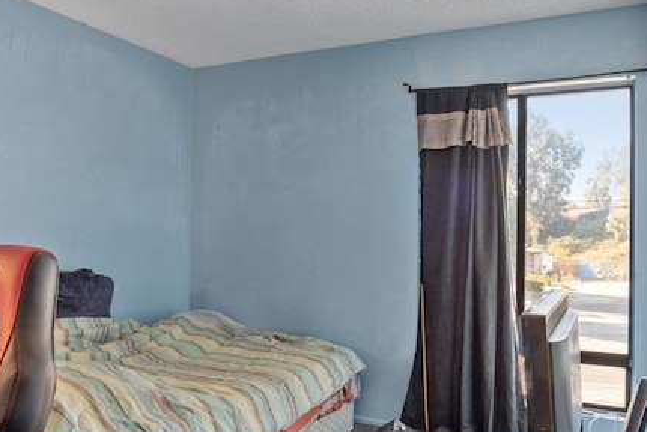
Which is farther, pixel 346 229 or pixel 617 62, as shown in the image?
pixel 346 229

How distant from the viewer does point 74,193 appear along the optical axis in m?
3.49

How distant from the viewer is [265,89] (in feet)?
13.4

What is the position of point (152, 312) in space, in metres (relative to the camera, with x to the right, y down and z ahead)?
(-1.23, 0.70, 4.03)

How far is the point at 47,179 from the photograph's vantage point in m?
3.34

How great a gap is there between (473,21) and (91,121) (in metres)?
2.46

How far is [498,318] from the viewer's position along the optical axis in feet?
10.2

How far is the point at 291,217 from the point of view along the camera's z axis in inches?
156

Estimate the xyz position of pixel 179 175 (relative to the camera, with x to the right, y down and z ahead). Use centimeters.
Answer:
(-109, -31, 430)

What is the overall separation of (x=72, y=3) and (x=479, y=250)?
8.91 ft

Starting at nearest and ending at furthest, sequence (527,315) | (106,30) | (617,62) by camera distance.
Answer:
(527,315)
(617,62)
(106,30)

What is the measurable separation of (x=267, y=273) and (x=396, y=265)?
1.02 metres

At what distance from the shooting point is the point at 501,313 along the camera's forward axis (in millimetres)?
3115

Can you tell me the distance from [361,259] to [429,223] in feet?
1.82

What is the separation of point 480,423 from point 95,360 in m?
2.19

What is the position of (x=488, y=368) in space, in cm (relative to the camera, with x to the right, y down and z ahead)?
(96, 89, 307)

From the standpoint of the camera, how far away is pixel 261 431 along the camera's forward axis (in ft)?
8.36

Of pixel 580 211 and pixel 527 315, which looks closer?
pixel 527 315

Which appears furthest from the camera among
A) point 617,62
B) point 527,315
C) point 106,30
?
point 106,30

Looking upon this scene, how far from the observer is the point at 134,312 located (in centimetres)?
388

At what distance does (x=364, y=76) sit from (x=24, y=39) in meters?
2.00

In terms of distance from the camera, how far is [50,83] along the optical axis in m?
3.36

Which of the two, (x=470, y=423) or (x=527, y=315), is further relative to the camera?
(x=470, y=423)
